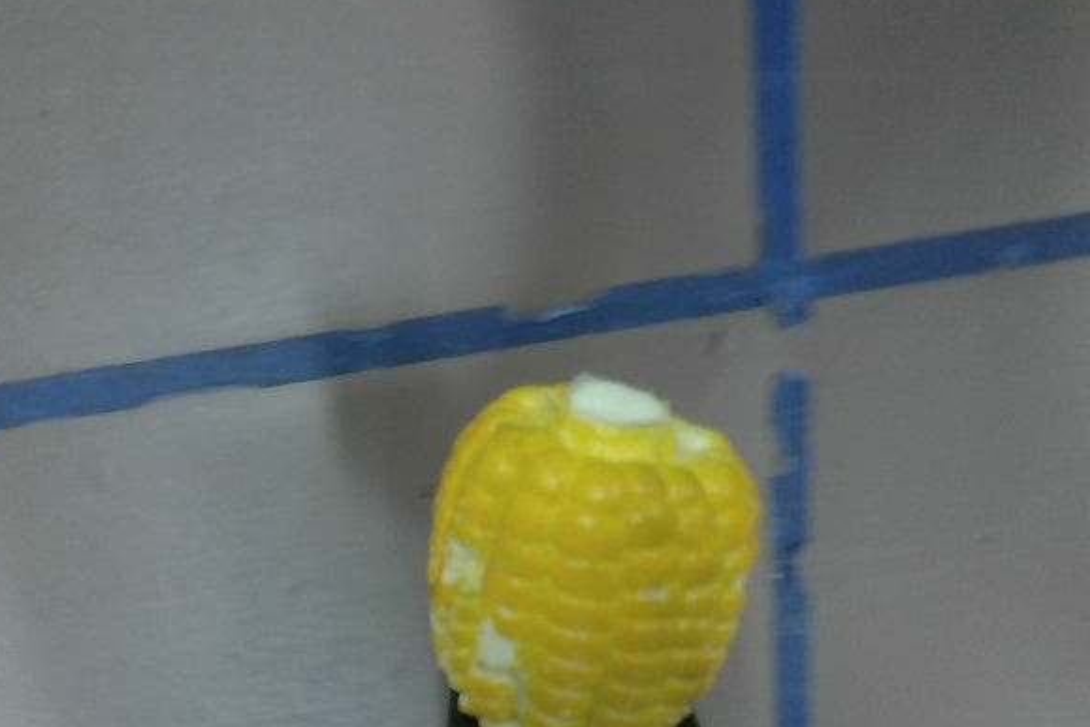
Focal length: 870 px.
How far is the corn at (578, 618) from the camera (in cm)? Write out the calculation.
True span ≈ 4.5 cm
Edge pixels: (430, 578), (723, 658)
Apparent span = √((723 − 430)² + (658 − 578)²) = 304 px
Depth = focal length × true span ÷ apparent span = 870 × 4.5 ÷ 304 = 12.9 cm
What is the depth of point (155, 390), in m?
0.21
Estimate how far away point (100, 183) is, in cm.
19.5
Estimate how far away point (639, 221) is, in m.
0.21
